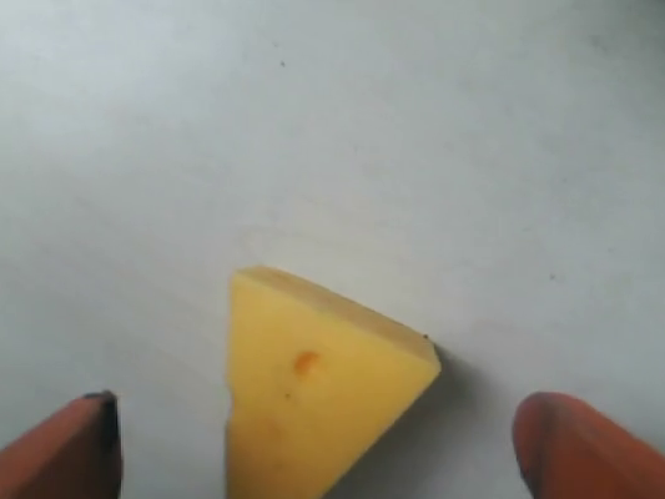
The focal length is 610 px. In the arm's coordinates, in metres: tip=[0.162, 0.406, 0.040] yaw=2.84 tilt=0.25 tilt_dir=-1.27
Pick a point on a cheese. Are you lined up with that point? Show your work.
Cheese: pixel (298, 449)
Where the gripper would land: (339, 405)
Offset right in the image ≈ -0.009 m
Offset up in the image ≈ -0.011 m
Image right, in the arm's axes = (cos(yaw), sin(yaw)) = (cos(2.84), sin(2.84)) = (-0.955, 0.297)
Image up, in the arm's axes = (-sin(yaw), cos(yaw)) = (-0.297, -0.955)
Move = offset right * image right + offset up * image up = -0.009 * (-0.955, 0.297) + (-0.011) * (-0.297, -0.955) = (0.012, 0.008) m
New position = tip + move = (0.162, 0.406) + (0.012, 0.008) = (0.174, 0.414) m
Distance to move = sqrt(0.012^2 + 0.008^2) = 0.014 m
Lined up (within 0.02 m)? 0.014 < 0.02, so yes
